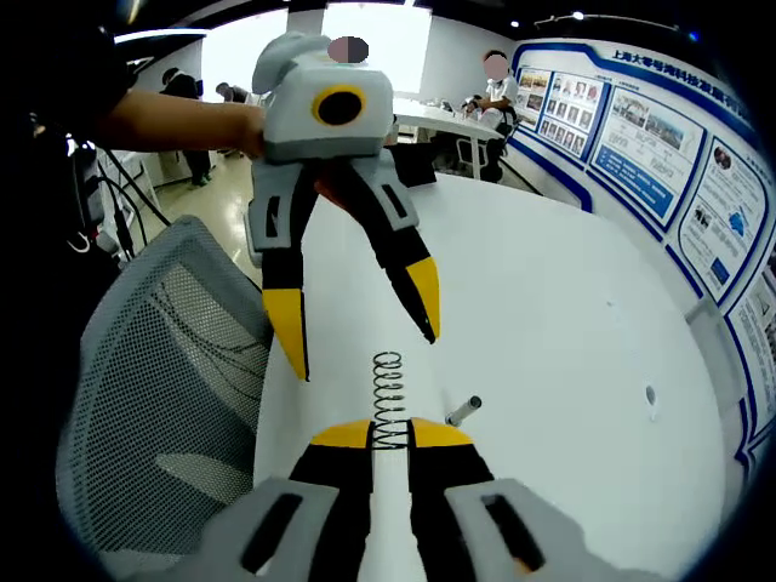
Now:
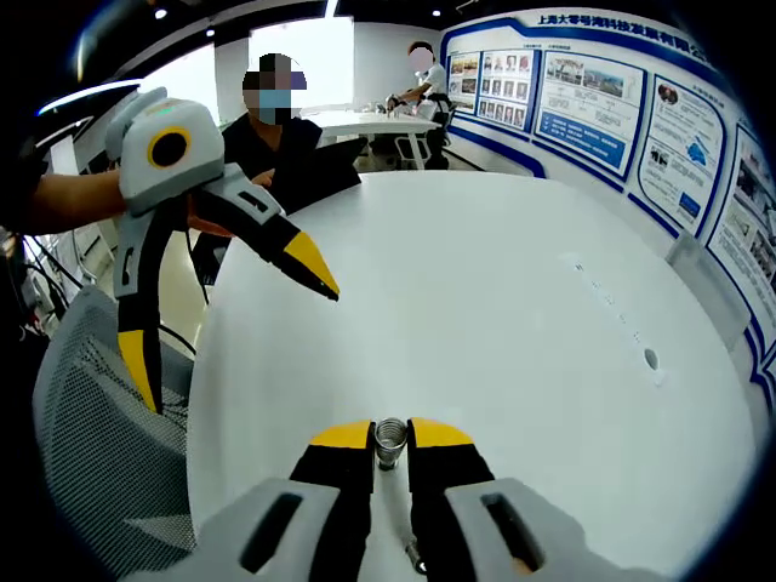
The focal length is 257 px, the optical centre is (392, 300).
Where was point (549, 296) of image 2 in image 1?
[582, 321]
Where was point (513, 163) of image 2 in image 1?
[564, 187]
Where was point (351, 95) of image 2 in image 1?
[418, 86]
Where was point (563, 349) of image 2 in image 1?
[585, 365]
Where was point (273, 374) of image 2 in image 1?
[364, 334]
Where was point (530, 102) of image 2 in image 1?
[591, 133]
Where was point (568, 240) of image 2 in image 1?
[604, 278]
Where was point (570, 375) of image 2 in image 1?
[587, 386]
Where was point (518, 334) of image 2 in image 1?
[555, 344]
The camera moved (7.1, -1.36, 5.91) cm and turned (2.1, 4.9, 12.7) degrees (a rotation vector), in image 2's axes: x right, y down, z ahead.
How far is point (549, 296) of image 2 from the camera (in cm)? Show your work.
In image 1: (582, 321)
Lens distortion: too large to triangulate
Estimated depth ≈ 31.4 cm
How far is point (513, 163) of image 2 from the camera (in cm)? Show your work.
In image 1: (564, 187)
Lens distortion: too large to triangulate
Estimated depth ≈ 242.6 cm
